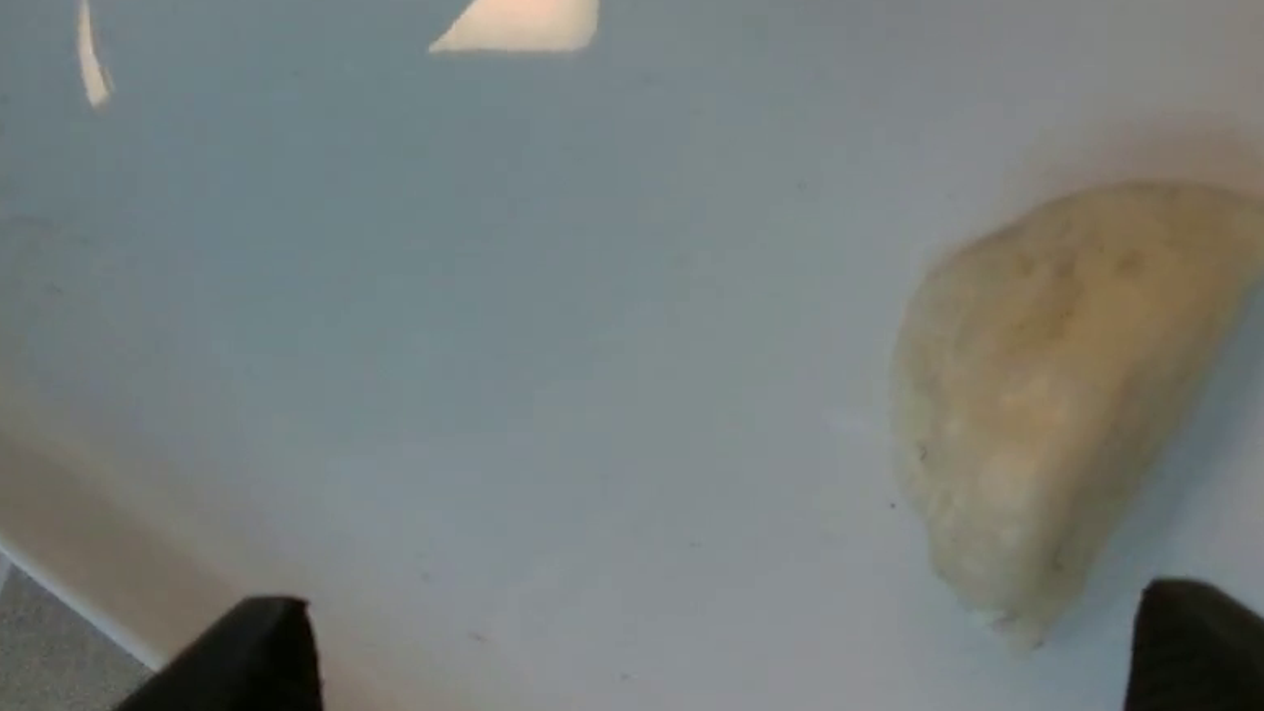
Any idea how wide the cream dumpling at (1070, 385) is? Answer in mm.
35 mm
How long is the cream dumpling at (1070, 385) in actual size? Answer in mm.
52 mm
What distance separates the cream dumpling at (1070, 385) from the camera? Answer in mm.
170 mm
